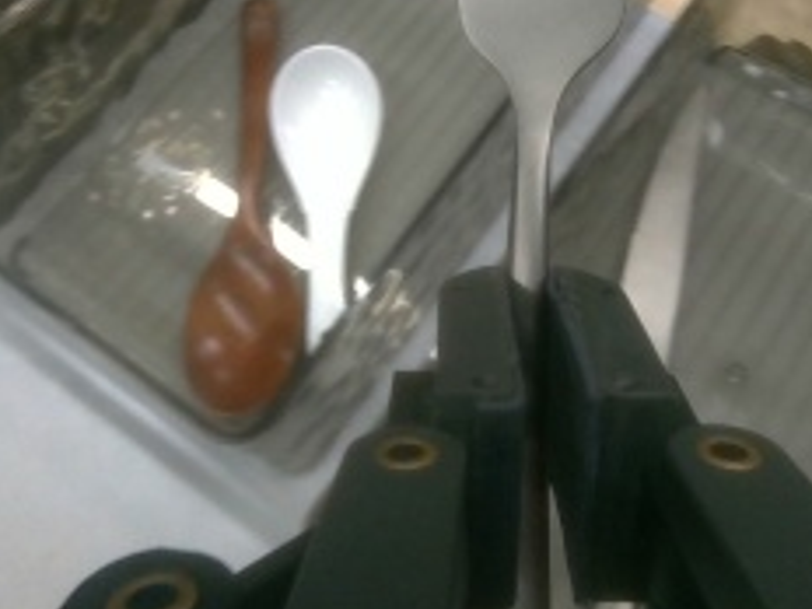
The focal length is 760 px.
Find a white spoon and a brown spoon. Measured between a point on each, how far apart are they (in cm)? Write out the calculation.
White spoon: pixel (327, 92), depth ≈ 29.4 cm
Brown spoon: pixel (243, 320), depth ≈ 26.1 cm
Difference across the image ≈ 8.9 cm
Depth difference = 29.4 − 26.1 = 3.3 cm
Straight-line distance = √(difference across the image² + depth difference²) = √(8.9² + 3.3²) = 9.5 cm
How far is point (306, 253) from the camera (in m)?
0.283
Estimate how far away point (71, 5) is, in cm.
27.3
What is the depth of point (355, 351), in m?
0.276
